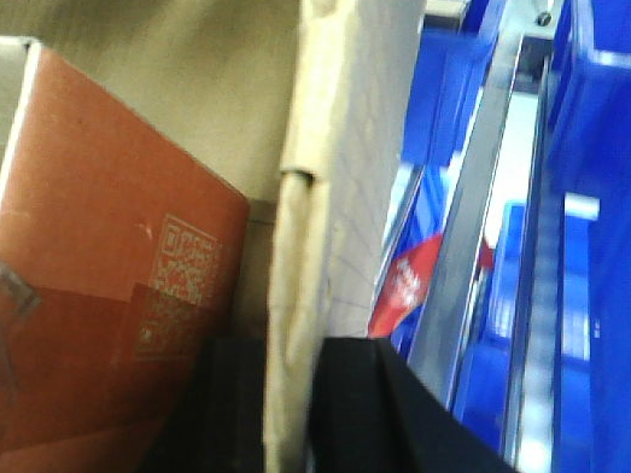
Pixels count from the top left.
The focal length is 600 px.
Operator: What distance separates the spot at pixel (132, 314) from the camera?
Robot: ~134 millimetres
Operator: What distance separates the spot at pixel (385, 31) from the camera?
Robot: ~128 millimetres
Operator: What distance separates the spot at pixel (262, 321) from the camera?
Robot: ~244 millimetres
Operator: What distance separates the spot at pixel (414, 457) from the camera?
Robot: ~78 millimetres
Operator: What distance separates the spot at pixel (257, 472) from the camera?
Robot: ~78 millimetres
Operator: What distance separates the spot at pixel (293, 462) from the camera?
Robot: ~83 millimetres
